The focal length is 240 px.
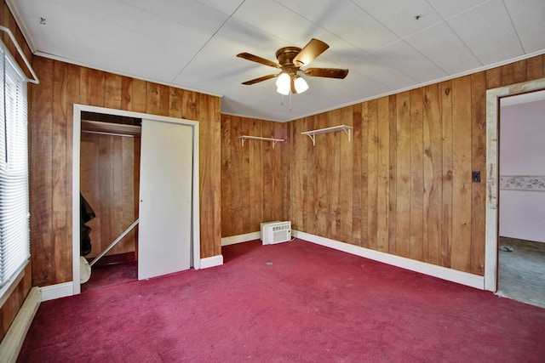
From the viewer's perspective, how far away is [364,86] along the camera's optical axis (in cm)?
312

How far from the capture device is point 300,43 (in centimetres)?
207

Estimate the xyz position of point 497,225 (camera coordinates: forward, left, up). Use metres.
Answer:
(2.56, -2.39, -0.47)

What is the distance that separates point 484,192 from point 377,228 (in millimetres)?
1342

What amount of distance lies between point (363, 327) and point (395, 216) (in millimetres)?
1833

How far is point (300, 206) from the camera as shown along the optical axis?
488 cm

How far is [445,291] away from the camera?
262cm

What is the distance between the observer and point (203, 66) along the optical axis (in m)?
2.53

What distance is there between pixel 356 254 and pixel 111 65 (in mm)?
4038

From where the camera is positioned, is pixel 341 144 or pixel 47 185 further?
pixel 341 144

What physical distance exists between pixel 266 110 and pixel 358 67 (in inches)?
79.2

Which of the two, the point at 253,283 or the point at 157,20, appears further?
the point at 253,283

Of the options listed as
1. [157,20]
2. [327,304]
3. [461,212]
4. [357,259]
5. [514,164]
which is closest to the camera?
[157,20]

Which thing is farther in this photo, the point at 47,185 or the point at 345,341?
the point at 47,185

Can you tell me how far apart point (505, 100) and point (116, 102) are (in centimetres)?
555

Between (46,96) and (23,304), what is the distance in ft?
6.28

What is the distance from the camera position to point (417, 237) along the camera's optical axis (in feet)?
10.4

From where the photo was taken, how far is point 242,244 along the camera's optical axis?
14.7 feet

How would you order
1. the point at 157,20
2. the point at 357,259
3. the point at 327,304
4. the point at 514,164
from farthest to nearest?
the point at 514,164
the point at 357,259
the point at 327,304
the point at 157,20

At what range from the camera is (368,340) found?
185 centimetres

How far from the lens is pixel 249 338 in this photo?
1.87 meters

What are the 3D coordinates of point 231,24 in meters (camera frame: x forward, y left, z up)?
(1.81, 0.31, 1.18)

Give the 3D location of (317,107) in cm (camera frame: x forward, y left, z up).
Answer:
(412, -76, 126)
